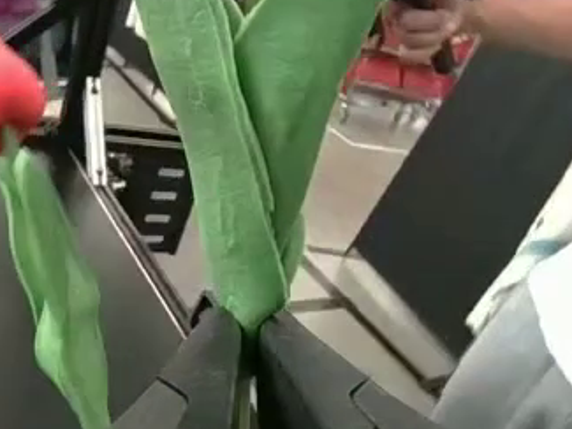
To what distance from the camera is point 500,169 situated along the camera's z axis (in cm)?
237.7

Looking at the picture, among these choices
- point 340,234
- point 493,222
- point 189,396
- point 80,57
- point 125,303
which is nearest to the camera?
point 189,396

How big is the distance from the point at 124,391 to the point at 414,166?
2.361 m

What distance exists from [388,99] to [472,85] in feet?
10.132

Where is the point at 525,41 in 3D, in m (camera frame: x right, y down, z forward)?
(0.267, -0.196, 0.704)

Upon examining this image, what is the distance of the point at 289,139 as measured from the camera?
109 millimetres

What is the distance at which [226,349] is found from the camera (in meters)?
0.083

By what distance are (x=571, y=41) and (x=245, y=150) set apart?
69.6 cm

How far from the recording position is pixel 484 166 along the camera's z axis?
2.420m

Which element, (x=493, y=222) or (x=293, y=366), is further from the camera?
(x=493, y=222)

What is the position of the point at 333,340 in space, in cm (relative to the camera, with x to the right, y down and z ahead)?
(18.5, 51.1, 235.0)

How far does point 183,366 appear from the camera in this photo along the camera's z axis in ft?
0.250

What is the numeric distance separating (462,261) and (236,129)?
8.232 ft

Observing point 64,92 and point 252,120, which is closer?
point 252,120

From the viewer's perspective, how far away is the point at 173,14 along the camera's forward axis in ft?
0.327

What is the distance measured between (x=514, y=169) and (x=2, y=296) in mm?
2168

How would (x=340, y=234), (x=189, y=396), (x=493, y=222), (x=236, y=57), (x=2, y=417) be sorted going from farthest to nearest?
1. (x=340, y=234)
2. (x=493, y=222)
3. (x=2, y=417)
4. (x=236, y=57)
5. (x=189, y=396)

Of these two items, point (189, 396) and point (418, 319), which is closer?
point (189, 396)

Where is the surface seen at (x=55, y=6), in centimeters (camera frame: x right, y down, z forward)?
(-28.8, -26.2, 68.7)

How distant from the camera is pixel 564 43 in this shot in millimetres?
698

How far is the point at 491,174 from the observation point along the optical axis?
2.402m

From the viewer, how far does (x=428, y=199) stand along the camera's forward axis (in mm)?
2615

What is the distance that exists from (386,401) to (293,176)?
51 millimetres
